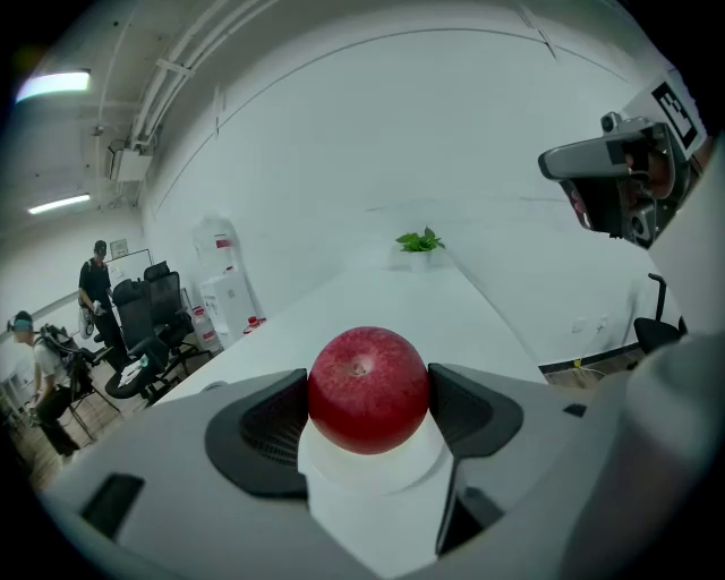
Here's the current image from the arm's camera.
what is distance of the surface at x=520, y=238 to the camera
about 0.627 meters
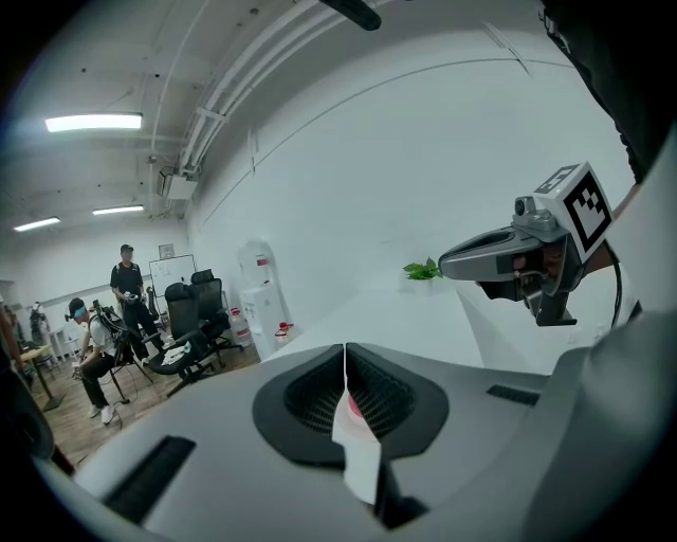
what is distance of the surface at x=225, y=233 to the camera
about 1.814 meters
